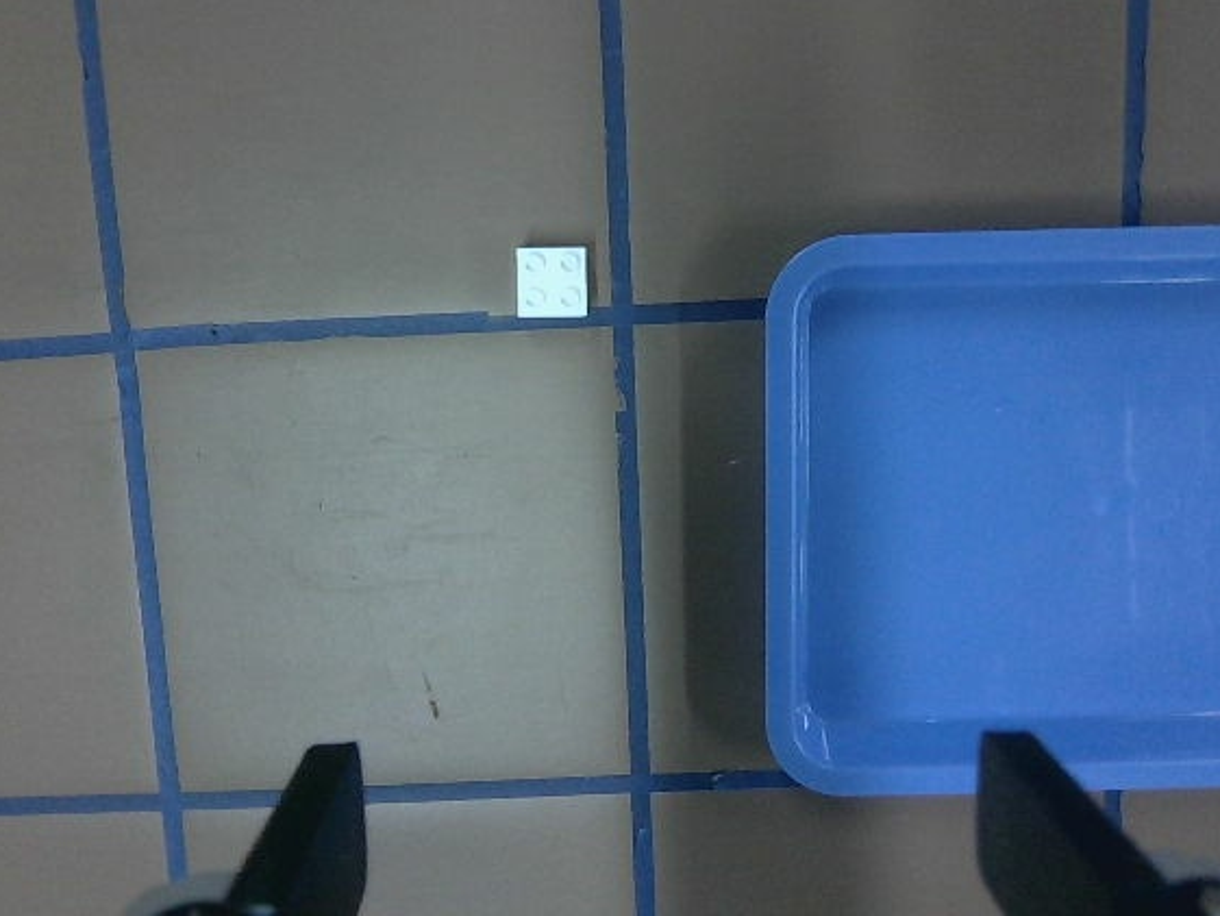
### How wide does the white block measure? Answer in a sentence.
The real width of the white block is roughly 1.2 in.

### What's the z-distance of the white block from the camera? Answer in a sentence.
From where the picture was taken, the white block is about 18.3 in away.

